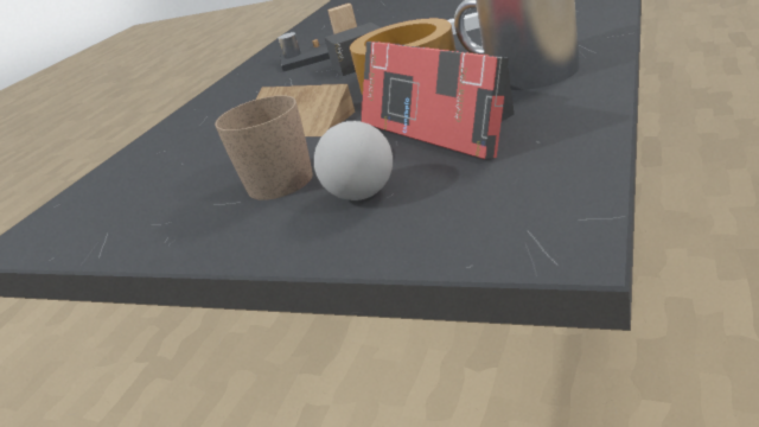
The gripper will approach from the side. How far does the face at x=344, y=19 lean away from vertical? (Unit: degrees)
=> 0°
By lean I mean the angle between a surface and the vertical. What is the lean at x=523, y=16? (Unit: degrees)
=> 0°
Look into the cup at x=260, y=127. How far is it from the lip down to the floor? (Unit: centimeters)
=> 5.7 cm
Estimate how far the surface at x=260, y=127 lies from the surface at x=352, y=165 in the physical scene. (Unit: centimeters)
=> 8.4 cm
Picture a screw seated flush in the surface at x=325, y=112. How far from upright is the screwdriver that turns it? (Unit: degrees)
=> 28°
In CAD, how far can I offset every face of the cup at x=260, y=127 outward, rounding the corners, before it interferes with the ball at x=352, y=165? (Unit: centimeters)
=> 2.9 cm
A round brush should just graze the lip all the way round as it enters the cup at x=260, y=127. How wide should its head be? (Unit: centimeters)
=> 6.3 cm
